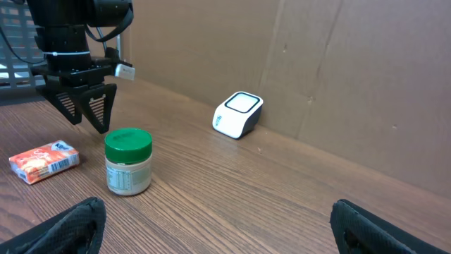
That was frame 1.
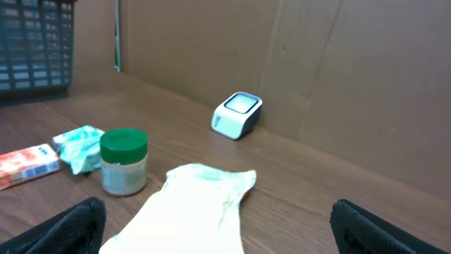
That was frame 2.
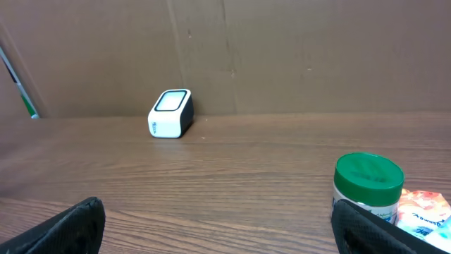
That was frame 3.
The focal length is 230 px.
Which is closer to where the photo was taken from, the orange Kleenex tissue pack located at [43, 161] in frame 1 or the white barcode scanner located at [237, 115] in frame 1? orange Kleenex tissue pack
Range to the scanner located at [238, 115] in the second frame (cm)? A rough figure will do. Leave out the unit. 57
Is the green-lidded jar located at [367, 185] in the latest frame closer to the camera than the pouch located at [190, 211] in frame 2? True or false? true
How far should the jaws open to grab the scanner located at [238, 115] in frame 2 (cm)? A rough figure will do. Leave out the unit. 11
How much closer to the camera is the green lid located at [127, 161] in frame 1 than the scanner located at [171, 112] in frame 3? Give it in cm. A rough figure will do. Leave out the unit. 24
